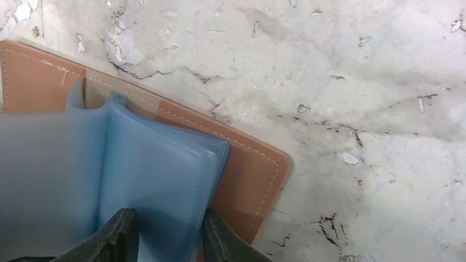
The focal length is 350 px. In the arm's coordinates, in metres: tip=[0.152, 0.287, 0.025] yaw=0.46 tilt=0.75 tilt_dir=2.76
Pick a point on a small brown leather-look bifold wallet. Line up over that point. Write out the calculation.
Small brown leather-look bifold wallet: pixel (40, 75)
Spot straight below the gripper: (169, 216)
Error right in the image ≈ -0.083 m
Error up in the image ≈ 0.057 m
Image right, in the arm's axes = (cos(yaw), sin(yaw)) = (cos(0.46), sin(0.46)) = (0.896, 0.444)
Image up, in the arm's axes = (-sin(yaw), cos(yaw)) = (-0.444, 0.896)
Move = error right × image right + error up × image up = -0.083 × (0.896, 0.444) + 0.057 × (-0.444, 0.896) = (-0.100, 0.014) m
Goal = tip + move = (0.152, 0.287) + (-0.100, 0.014) = (0.052, 0.301) m
Distance to move = √((-0.100)² + 0.014²) = 0.101 m
Lined up to begin with (within 0.02 m)? 0.101 ≥ 0.02, so no
